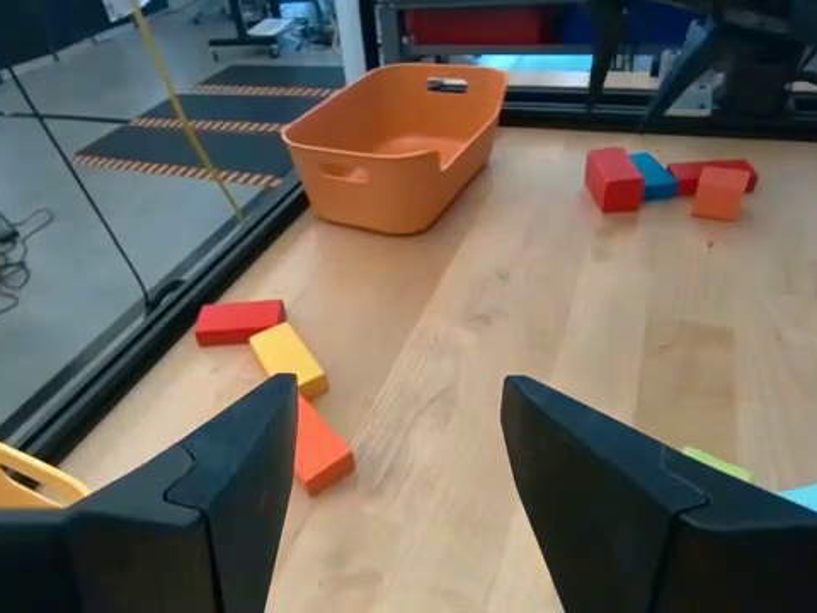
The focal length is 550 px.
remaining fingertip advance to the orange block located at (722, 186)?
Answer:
32.0 centimeters
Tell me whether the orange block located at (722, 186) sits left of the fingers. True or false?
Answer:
false
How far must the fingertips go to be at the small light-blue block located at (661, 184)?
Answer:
43.2 centimeters
